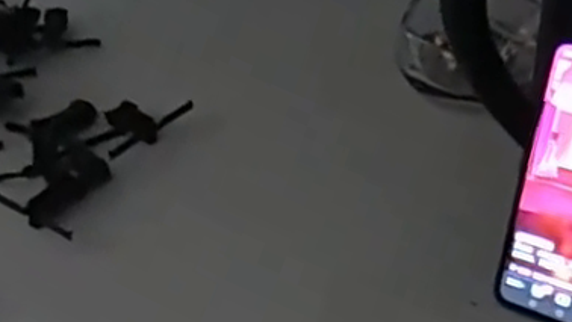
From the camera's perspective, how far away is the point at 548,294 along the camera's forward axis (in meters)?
0.56

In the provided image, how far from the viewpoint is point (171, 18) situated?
1.11m

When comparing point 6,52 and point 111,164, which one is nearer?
point 111,164

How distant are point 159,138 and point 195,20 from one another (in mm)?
432

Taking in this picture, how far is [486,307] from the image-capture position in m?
0.58

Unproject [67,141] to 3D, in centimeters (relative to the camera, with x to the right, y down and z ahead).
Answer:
(-16.4, -1.5, 70.4)

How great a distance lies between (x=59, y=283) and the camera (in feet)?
2.03

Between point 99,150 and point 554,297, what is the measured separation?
0.34 meters

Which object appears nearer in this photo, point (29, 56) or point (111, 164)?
point (111, 164)

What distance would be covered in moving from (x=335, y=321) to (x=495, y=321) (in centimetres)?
9.5

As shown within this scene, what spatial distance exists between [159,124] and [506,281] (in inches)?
11.58

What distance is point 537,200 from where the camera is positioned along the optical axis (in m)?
0.55

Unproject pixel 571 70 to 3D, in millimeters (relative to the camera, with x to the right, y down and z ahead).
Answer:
(154, -50, 526)

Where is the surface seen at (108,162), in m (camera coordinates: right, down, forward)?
(-0.131, 0.001, 0.697)

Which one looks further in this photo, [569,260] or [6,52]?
[6,52]

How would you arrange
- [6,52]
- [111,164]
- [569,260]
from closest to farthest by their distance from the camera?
[569,260] → [111,164] → [6,52]

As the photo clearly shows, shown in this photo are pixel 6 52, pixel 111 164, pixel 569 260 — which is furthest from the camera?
pixel 6 52

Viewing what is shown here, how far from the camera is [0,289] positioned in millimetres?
611

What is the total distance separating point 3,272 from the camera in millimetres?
620

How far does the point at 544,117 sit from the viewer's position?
54.0 centimetres

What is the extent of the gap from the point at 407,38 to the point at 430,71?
0.03m

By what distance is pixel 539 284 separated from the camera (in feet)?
1.86

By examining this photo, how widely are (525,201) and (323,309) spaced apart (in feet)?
0.47
